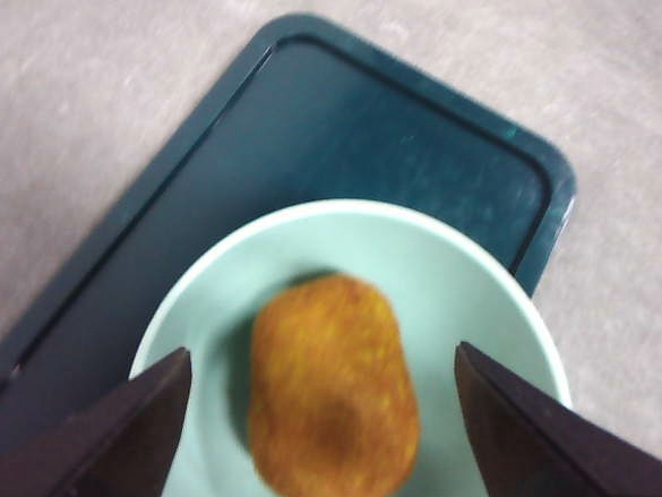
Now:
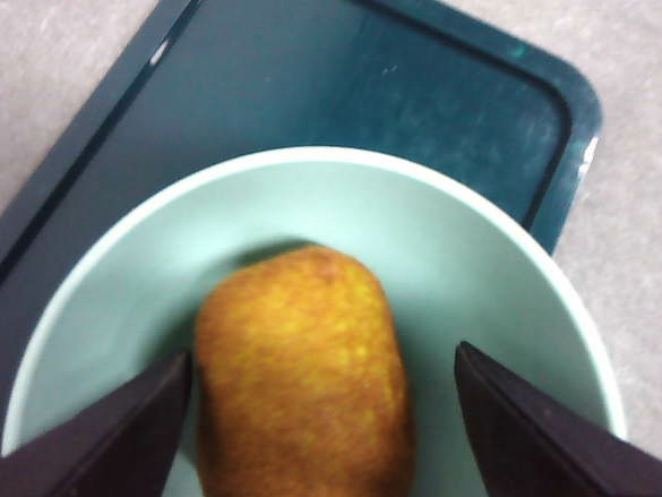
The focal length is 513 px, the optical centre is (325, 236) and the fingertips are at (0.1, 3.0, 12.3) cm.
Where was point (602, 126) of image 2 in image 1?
[577, 196]
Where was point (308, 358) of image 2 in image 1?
[341, 358]
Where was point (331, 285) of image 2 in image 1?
[357, 304]
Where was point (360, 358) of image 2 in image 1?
[380, 357]
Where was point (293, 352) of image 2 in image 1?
[330, 353]
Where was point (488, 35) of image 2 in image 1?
[488, 118]
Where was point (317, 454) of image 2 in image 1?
[348, 430]
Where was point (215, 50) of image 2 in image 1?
[268, 113]
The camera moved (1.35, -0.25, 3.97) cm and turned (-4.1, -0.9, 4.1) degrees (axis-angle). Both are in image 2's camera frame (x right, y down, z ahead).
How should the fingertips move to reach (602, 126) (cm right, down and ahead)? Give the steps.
In image 1: (577, 196)
Lens distortion: small
Without the rotation = (577, 196) rotated by (4.1, 0.9, -4.1) degrees = (585, 140)
Disparity in x = 585 - 602 = -17 px
Pixels from centre = 585 - 325 = 260 px
Depth = (focal length * move right - pixels from centre * move ahead) / disparity = (513 * 1.35 - 260 * 3.97) / (-17) = (692.55 - 1032.2) / (-17) = -339.65 / (-17) = 20.0 cm
Right of the camera = (x - centre x) * depth / focal length = (602 - 325) * 20.0 / 513 = 10.8 cm
Down from the camera = (y - centre y) * depth / focal length = (126 - 236) * 20.0 / 513 = -4.3 cm
Offset = (right, down, depth) - fingertips = (10.8, -4.3, 20.0) - (0.1, 3.0, 12.3) = (10.7, -7.3, 7.7) cm
If I closed now, would that point be between the fingertips? no
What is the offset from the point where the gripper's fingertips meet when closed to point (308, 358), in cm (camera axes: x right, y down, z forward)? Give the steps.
In image 1: (341, 358)
Lens distortion: small
Without the rotation = (341, 358) rotated by (4.1, 0.9, -4.1) degrees = (356, 318)
Disparity in x = 356 - 308 = 48 px
Pixels from centre = 356 - 325 = 31 px
Depth = (focal length * move right - pixels from centre * move ahead) / disparity = (513 * 1.35 - 31 * 3.97) / 48 = (692.55 - 123.07) / 48 = 569.48 / 48 = 11.9 cm
Right of the camera = (x - centre x) * depth / focal length = (308 - 325) * 11.9 / 513 = -0.4 cm
Down from the camera = (y - centre y) * depth / focal length = (358 - 236) * 11.9 / 513 = 2.8 cm
Offset = (right, down, depth) - fingertips = (-0.4, 2.8, 11.9) - (0.1, 3.0, 12.3) = (-0.5, -0.2, -0.4) cm
If I closed now, would that point be between the fingertips? yes
